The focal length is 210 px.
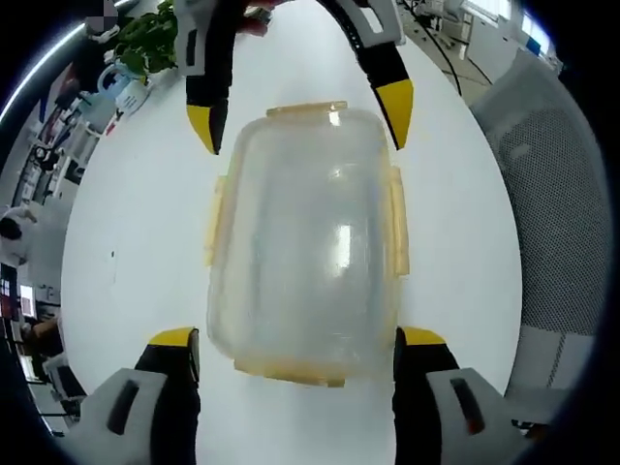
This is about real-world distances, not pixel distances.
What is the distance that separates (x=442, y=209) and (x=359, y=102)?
16.6 cm

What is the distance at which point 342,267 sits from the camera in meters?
0.17

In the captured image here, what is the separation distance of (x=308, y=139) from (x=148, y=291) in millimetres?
282

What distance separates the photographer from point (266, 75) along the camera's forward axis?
0.28 meters

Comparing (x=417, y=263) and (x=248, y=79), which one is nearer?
(x=417, y=263)

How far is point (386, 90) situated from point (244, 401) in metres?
0.28

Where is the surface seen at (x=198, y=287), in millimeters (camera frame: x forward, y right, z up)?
(195, -116, -57)

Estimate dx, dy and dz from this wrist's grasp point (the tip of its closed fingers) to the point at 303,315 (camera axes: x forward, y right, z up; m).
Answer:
(0.043, 0.001, -0.019)

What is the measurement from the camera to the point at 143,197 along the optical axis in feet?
0.85

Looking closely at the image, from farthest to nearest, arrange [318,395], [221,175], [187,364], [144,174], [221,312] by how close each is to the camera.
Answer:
[144,174] → [221,175] → [221,312] → [318,395] → [187,364]

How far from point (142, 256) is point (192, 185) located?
0.13 meters

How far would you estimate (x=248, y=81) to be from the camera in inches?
11.07

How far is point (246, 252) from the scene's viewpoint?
0.19 meters

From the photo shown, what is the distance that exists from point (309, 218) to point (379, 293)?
9.1cm

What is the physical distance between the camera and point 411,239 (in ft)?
0.54

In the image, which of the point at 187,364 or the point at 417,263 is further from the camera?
the point at 417,263

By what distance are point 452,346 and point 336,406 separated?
0.12 meters

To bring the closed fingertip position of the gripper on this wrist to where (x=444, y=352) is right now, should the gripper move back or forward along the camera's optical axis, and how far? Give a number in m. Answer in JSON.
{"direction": "back", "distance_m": 0.060}

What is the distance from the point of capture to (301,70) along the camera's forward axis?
10.30 inches

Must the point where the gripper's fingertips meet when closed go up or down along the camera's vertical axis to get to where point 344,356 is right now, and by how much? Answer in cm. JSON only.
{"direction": "down", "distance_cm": 5.3}

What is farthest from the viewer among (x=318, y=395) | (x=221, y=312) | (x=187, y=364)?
(x=221, y=312)

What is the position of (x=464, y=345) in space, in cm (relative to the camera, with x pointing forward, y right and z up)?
(12.6, 14.7, -10.3)

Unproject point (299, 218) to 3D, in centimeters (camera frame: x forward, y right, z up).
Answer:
(19.1, -0.6, 1.5)

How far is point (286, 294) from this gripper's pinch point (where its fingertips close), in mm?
53

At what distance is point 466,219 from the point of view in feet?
0.51

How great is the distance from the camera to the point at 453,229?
157 mm

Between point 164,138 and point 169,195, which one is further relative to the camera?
point 164,138
